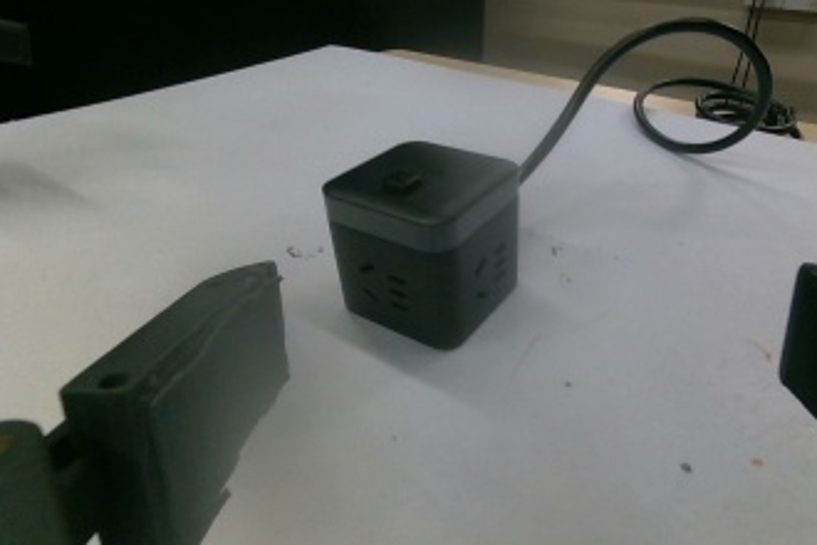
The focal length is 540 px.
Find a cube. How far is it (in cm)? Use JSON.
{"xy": [424, 241], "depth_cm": 18.1}
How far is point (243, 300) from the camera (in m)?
0.078
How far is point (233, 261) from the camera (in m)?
0.264
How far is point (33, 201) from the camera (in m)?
0.325
